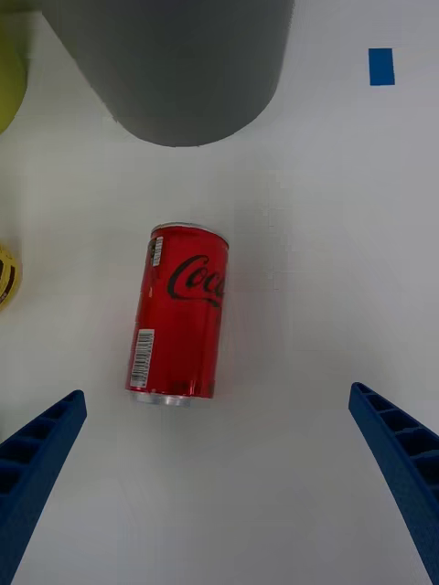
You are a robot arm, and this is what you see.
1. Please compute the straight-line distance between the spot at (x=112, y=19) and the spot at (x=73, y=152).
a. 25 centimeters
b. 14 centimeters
b.
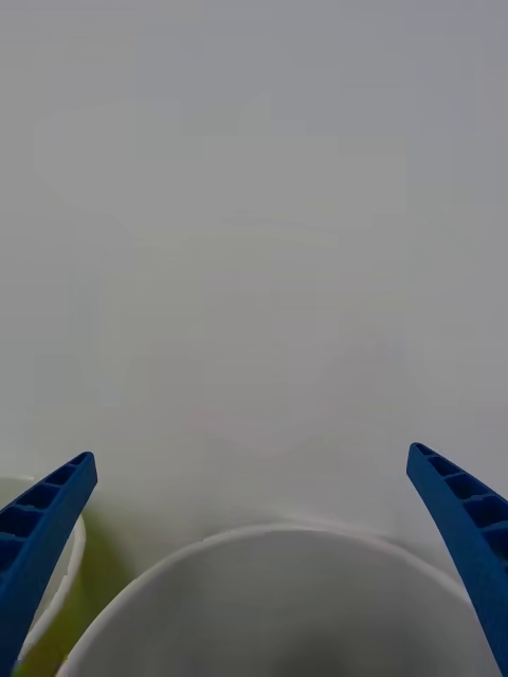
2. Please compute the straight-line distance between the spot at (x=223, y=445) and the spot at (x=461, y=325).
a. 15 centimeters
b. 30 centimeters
a.
